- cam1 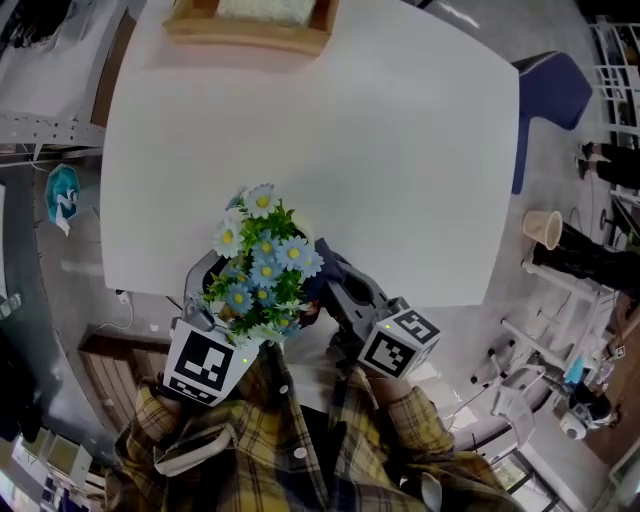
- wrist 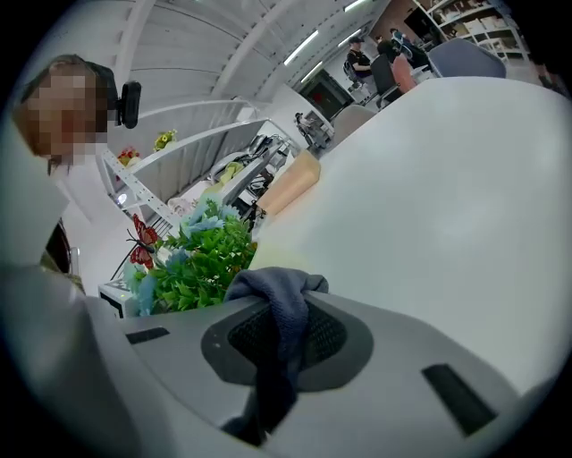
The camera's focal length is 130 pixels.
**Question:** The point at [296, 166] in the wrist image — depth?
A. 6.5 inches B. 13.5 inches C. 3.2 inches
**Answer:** B

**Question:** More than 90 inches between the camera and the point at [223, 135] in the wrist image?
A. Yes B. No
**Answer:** B

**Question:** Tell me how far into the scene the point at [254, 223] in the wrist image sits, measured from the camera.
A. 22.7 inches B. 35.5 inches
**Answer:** B

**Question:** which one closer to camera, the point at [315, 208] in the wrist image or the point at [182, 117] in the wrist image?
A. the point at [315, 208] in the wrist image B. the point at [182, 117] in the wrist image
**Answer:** A

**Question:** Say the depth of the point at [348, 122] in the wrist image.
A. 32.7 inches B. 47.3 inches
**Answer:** A

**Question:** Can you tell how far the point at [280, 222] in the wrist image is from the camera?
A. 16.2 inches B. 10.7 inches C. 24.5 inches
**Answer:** A

